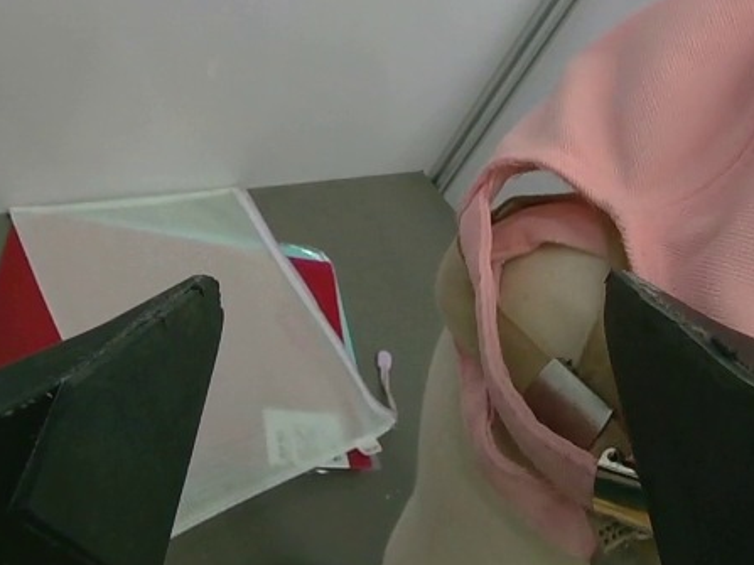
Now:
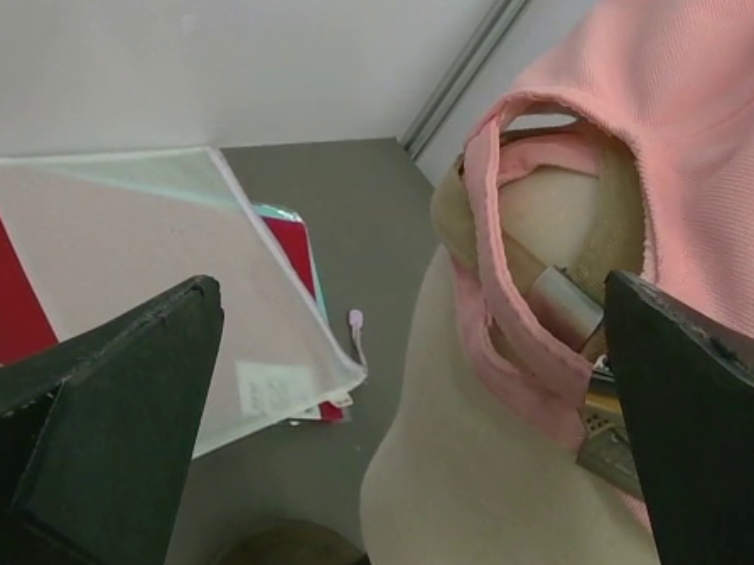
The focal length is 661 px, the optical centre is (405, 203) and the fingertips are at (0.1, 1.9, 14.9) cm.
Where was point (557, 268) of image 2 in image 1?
[561, 360]
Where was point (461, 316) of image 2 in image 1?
[465, 406]
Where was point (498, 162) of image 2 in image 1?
[491, 240]
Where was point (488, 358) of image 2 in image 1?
[491, 458]
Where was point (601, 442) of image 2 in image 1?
[615, 554]
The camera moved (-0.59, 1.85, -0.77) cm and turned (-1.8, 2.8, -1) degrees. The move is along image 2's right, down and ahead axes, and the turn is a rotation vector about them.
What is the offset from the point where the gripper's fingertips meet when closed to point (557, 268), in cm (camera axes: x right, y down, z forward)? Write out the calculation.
Same point in image 1: (561, 360)
Lens distortion: small
With the camera's turn undone = (561, 360) rotated by (1.8, -2.8, 1) degrees = (524, 339)
Disparity in y = 339 - 268 = 71 px
Pixels from centre = 339 - 203 = 136 px
Depth = (focal length * move down - pixels from centre * move ahead) / disparity = (661 * 1.85 - 136 * (-0.77)) / 71 = (1222.85 - (-104.72)) / 71 = 1327.57 / 71 = 18.7 cm
Right of the camera = (x - centre x) * depth / focal length = (557 - 405) * 18.7 / 661 = 4.3 cm
Down from the camera = (y - centre y) * depth / focal length = (268 - 203) * 18.7 / 661 = 1.8 cm
Offset = (right, down, depth) - fingertips = (4.3, 1.8, 18.7) - (0.1, 1.9, 14.9) = (4.2, -0.1, 3.8) cm
Is that point where the fingertips would close? no
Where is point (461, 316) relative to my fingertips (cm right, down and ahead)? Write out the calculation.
Same point in image 1: (465, 406)
Lens distortion: small
With the camera's turn undone = (465, 406) rotated by (1.8, -2.8, 1) degrees = (429, 384)
Disparity in y = 384 - 316 = 68 px
Pixels from centre = 384 - 203 = 181 px
Depth = (focal length * move down - pixels from centre * move ahead) / disparity = (661 * 1.85 - 181 * (-0.77)) / 68 = (1222.85 - (-139.37)) / 68 = 1362.22 / 68 = 20.0 cm
Right of the camera = (x - centre x) * depth / focal length = (461 - 405) * 20.0 / 661 = 1.7 cm
Down from the camera = (y - centre y) * depth / focal length = (316 - 203) * 20.0 / 661 = 3.4 cm
Offset = (right, down, depth) - fingertips = (1.7, 3.4, 20.0) - (0.1, 1.9, 14.9) = (1.6, 1.5, 5.1) cm
Is that point where the fingertips would close? no
